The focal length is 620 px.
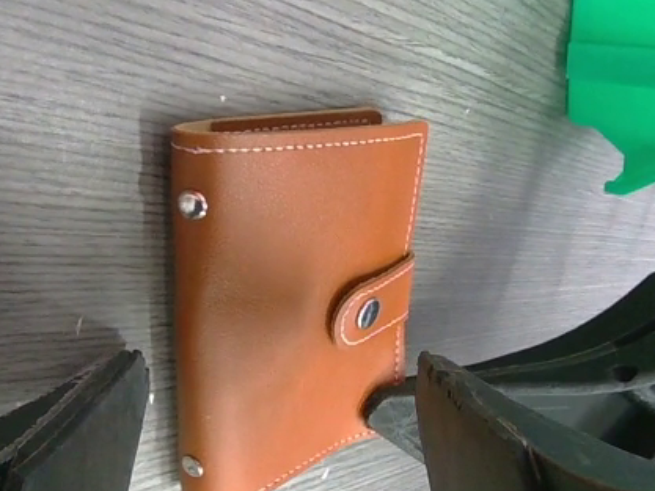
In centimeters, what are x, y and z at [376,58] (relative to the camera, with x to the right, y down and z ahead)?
(1.4, -5.3, 18.3)

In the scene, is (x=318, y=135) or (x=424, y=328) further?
(x=424, y=328)

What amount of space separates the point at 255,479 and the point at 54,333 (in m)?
0.07

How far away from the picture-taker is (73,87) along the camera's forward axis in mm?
121

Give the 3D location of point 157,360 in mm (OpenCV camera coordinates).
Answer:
(-44, 30, 155)

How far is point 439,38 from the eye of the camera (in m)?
0.20

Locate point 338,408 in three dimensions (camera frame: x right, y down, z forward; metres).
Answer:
(0.003, 0.050, 0.188)

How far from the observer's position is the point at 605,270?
1.253 feet

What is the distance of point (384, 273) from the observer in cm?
18.0

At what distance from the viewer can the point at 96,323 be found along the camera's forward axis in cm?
13.9

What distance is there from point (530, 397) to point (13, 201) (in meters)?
0.16

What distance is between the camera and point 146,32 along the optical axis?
0.426 feet

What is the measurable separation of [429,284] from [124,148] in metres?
0.14

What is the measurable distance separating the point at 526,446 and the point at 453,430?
30mm

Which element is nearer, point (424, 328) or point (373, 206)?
point (373, 206)

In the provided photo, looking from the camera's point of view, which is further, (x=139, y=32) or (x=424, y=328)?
(x=424, y=328)

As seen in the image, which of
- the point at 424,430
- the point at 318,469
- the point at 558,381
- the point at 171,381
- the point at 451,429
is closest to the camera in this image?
the point at 451,429

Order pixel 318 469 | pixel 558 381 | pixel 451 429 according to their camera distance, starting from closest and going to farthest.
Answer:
pixel 451 429
pixel 558 381
pixel 318 469

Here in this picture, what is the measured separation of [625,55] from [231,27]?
0.17m

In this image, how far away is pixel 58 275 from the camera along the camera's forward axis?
129 mm

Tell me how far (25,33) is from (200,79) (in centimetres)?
4.0

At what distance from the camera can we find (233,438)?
15.9cm

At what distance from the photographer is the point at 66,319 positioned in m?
0.13
